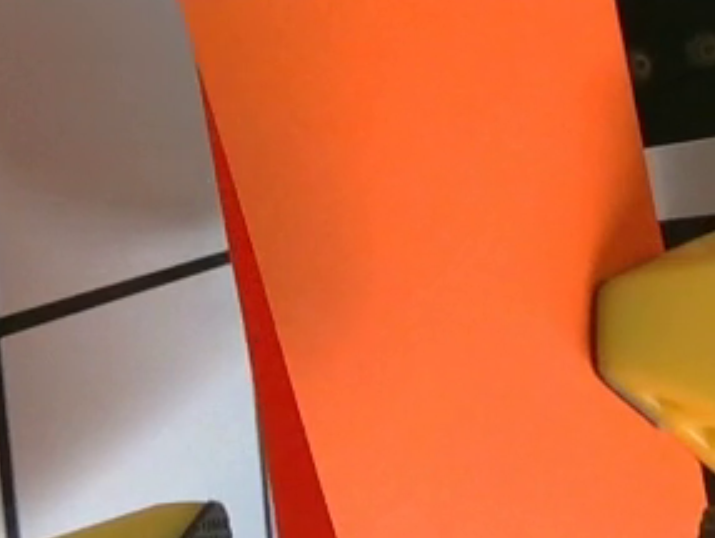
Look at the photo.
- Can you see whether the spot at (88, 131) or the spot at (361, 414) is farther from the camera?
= spot at (88, 131)
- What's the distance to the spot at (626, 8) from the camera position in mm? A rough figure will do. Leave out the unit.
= 225
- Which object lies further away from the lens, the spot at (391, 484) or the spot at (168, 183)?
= spot at (168, 183)
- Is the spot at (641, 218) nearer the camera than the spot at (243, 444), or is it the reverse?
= spot at (641, 218)
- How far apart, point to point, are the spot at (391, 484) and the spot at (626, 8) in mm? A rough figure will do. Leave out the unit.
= 146
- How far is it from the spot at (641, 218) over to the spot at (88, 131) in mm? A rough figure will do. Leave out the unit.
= 126
